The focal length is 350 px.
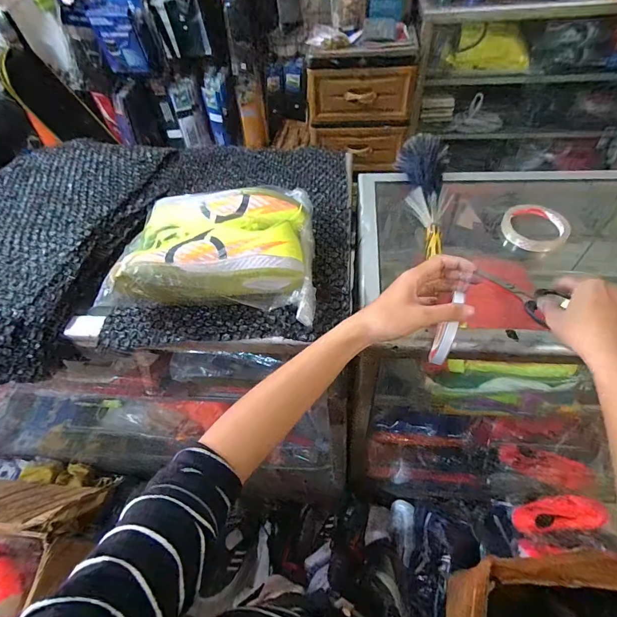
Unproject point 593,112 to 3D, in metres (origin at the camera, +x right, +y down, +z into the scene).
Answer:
(1.238, -0.848, 1.564)

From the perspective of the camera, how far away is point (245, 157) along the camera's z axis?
71.4cm

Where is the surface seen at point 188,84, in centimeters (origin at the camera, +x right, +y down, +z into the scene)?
(-58.7, -108.9, 178.5)

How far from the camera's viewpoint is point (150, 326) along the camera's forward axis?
1.501ft

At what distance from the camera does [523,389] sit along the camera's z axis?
1.762ft

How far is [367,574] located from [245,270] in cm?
97.8

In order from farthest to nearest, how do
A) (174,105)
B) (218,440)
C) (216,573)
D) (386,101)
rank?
1. (174,105)
2. (386,101)
3. (216,573)
4. (218,440)

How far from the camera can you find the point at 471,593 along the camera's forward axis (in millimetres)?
561

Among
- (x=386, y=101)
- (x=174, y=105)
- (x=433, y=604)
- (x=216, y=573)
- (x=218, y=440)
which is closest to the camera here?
(x=218, y=440)

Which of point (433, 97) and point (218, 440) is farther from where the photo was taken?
point (433, 97)

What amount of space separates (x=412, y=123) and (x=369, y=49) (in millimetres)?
332

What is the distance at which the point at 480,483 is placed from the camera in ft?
3.502

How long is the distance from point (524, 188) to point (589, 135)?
0.508 metres

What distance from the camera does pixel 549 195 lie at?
2146mm

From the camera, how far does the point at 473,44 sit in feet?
4.806

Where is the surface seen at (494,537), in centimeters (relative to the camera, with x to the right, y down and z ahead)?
(53.5, 66.1, 98.0)

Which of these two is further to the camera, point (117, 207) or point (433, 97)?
point (433, 97)

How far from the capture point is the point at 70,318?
478 millimetres

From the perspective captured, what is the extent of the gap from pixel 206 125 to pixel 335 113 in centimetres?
74.2

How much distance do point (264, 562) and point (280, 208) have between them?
3.476 ft

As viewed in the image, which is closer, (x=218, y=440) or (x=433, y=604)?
(x=218, y=440)

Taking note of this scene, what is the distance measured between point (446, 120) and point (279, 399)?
174.7 centimetres

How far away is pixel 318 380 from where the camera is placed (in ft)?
1.217
